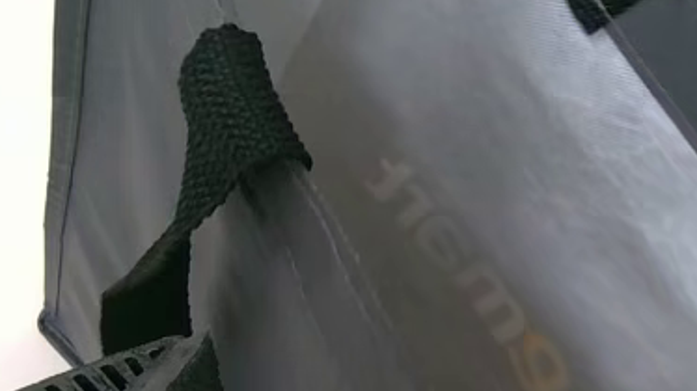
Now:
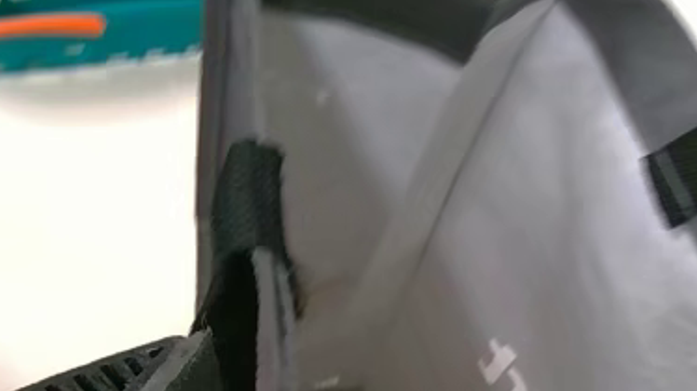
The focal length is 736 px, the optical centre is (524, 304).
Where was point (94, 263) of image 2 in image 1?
out of view
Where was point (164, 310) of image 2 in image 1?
out of view
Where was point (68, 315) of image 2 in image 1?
out of view
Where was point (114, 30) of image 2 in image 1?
out of view
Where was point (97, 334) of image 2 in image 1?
out of view
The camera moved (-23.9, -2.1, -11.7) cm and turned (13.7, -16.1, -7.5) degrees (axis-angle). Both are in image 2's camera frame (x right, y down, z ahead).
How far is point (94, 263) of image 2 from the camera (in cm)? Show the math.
Same point in image 1: out of view, so can't triangulate
Estimated depth ~ 52.5 cm
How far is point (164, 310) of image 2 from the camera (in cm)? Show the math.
Same point in image 1: out of view, so can't triangulate
Estimated depth ~ 52.9 cm
